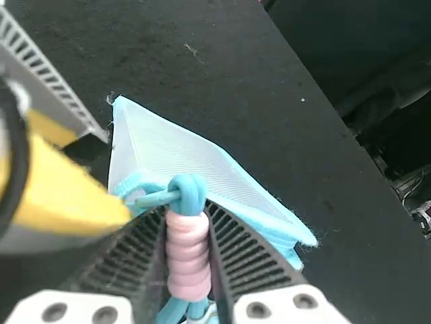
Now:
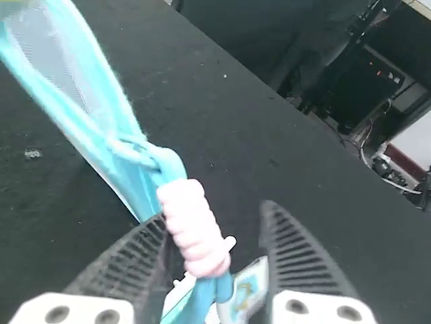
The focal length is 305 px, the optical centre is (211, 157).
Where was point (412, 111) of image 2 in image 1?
out of view
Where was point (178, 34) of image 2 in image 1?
[268, 45]
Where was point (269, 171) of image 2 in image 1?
[323, 212]
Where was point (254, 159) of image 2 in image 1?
[311, 195]
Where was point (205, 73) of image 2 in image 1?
[284, 92]
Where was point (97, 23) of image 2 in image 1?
[194, 15]
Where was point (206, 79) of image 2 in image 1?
[284, 98]
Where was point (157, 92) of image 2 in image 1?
[234, 100]
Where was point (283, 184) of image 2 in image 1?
[334, 230]
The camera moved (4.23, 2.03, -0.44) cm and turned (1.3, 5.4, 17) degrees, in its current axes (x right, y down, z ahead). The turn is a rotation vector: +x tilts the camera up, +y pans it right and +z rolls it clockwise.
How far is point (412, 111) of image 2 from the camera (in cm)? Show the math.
Same point in image 1: out of view, so can't triangulate
Estimated depth ≈ 133.0 cm
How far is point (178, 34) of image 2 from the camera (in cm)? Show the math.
Same point in image 1: (268, 45)
Lens distortion: small
Corrected for the turn = (268, 45) rotated by (-1.3, -5.4, -17) degrees = (205, 46)
Shift in x = 205 − 178 = 27 px
Pixels from centre = 205 − 211 = -6 px
Depth = (focal length × move right − pixels from centre × move ahead) ÷ shift = (305 × 4.23 − (-6) × (-0.44)) ÷ 27 = (1290.15 − 2.64) ÷ 27 = 1287.51 ÷ 27 = 47.7 cm
